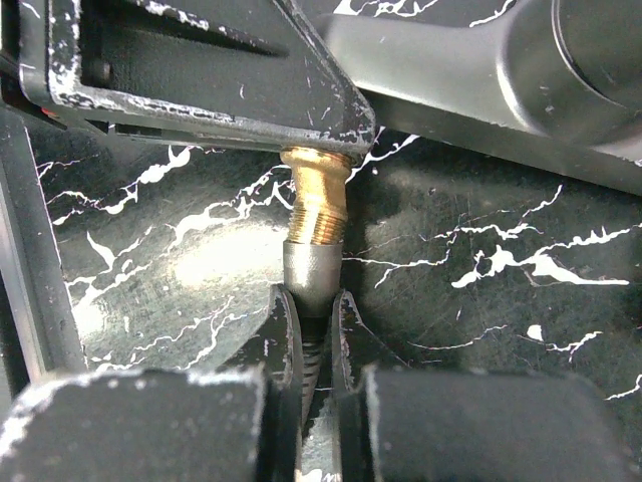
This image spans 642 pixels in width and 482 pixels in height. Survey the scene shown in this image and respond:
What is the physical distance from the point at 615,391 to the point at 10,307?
0.256 metres

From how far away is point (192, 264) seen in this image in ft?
0.604

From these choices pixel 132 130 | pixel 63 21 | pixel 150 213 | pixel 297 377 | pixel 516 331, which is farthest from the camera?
pixel 150 213

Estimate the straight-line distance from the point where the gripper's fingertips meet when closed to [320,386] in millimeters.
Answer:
44

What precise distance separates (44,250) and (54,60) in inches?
6.44

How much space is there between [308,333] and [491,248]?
3.28 inches

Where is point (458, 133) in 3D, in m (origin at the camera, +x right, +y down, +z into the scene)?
(0.045, -0.038, 0.132)

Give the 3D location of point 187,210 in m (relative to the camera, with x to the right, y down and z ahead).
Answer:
(-0.066, -0.017, 0.188)

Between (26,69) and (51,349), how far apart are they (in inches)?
6.70

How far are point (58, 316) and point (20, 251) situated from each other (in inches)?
1.73

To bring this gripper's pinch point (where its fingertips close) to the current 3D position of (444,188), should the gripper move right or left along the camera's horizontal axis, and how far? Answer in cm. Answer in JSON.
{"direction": "right", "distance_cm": 5.2}

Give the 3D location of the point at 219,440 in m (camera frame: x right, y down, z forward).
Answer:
(-0.011, 0.021, 0.042)

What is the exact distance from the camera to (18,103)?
0.092 m

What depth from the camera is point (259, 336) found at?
97 millimetres

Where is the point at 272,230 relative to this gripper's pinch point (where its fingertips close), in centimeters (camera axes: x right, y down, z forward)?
(-2.2, -2.6, 2.9)

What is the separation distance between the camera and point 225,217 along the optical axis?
0.183 metres

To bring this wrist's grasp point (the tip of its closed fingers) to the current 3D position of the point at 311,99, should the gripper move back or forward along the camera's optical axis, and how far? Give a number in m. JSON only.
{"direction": "back", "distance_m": 0.038}

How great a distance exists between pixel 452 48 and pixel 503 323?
10.4 cm

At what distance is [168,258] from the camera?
0.613 feet

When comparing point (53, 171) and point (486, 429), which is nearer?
point (486, 429)

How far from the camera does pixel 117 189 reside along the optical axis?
0.196 m

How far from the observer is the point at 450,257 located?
0.533 ft

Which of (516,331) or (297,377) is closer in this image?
(297,377)

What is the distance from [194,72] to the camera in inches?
3.87

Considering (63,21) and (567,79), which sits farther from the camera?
(567,79)

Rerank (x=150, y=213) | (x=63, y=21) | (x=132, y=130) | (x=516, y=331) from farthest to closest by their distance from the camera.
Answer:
(x=150, y=213) → (x=516, y=331) → (x=132, y=130) → (x=63, y=21)

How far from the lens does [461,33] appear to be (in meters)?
0.121
